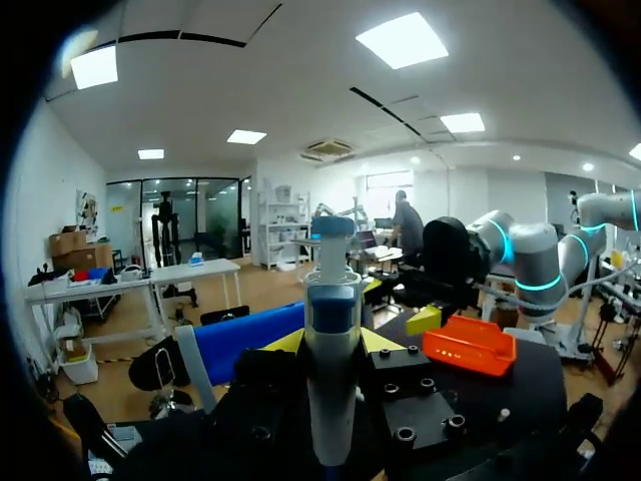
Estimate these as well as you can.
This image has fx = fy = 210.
**Question:** What's nearer the camera in this picture, the point at <209, 368> or the point at <503, 319>?
**Answer:** the point at <209, 368>

**Question:** Need the farther of the point at <204, 140> and the point at <426, 208> from the camera.
**Answer:** the point at <426, 208>

**Question:** Could you tell me how far apart the point at <204, 140> and the point at <267, 169> really are? (in meters)
**Answer:** 1.80 meters

**Question:** Depth estimate for the point at <308, 183>, please. (in meters)
**Answer:** 5.30 meters

